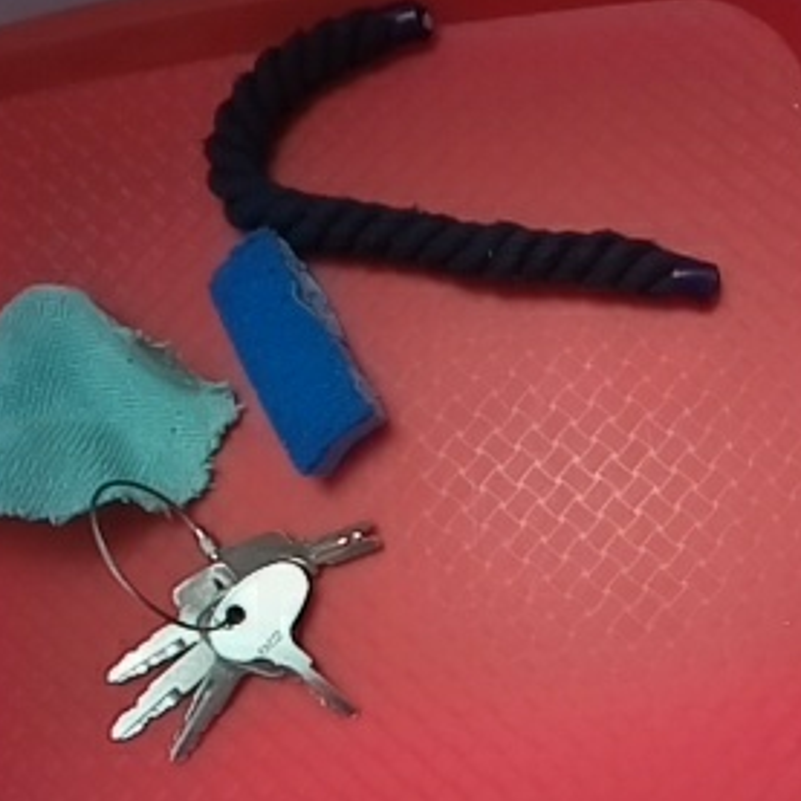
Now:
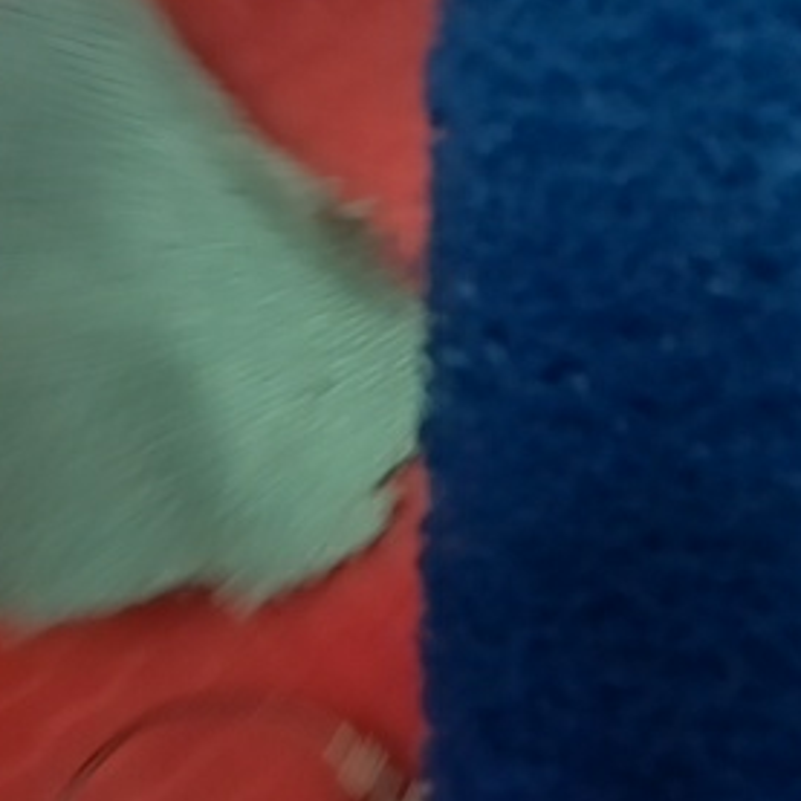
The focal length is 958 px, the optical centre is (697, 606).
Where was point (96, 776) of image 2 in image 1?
[90, 659]
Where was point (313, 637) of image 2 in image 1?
[192, 557]
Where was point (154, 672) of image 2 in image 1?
[116, 595]
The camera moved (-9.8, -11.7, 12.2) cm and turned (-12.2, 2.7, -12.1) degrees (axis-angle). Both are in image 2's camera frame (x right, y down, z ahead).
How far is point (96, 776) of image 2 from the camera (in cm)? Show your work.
In image 1: (90, 659)
Lens distortion: too large to triangulate
Estimated depth ≈ 15.9 cm
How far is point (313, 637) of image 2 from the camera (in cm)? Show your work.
In image 1: (192, 557)
Lens distortion: too large to triangulate
Estimated depth ≈ 15.5 cm
